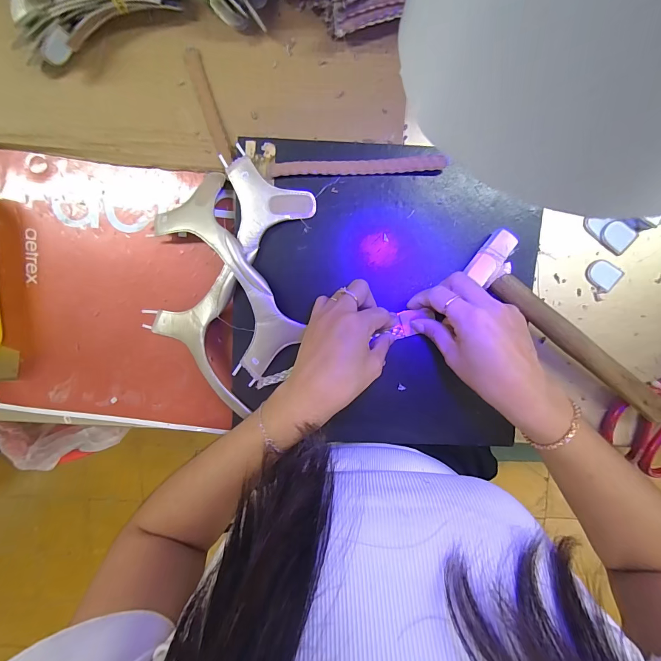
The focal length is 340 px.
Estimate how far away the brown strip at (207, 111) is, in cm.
34.2
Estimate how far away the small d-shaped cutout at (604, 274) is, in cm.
35.6
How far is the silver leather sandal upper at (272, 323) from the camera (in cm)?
35.3
